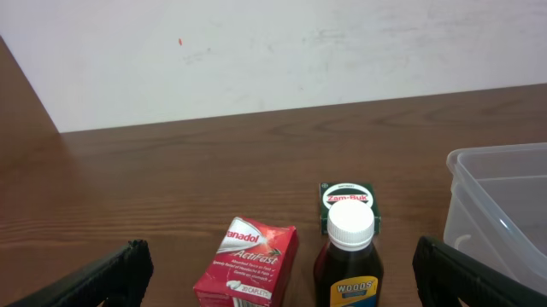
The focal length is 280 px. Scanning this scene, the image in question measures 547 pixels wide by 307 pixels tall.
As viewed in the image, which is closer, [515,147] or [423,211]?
[515,147]

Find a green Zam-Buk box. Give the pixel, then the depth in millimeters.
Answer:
(347, 190), 328 millimeters

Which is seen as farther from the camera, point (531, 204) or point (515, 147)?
point (531, 204)

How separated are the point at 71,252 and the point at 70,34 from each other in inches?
17.30

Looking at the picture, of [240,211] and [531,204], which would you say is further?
[240,211]

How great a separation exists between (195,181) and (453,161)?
34.0cm

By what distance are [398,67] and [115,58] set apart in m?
0.577

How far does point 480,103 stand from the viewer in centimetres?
53.1

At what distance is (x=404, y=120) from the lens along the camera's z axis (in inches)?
20.16

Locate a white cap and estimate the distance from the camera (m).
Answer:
[350, 223], 0.176 m

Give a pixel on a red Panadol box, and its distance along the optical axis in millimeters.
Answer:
[249, 264], 247 millimeters

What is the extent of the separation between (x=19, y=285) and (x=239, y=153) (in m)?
0.321

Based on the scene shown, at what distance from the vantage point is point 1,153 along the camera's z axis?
548 mm

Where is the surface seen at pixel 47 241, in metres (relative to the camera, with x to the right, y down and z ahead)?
(-0.296, 0.114, 0.356)

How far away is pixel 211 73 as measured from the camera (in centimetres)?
57.6

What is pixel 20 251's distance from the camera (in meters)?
0.348

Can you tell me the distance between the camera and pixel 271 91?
592 mm

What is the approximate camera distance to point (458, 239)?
269 mm

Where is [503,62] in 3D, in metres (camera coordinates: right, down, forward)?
(0.455, -0.184, 0.548)

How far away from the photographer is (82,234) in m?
0.359
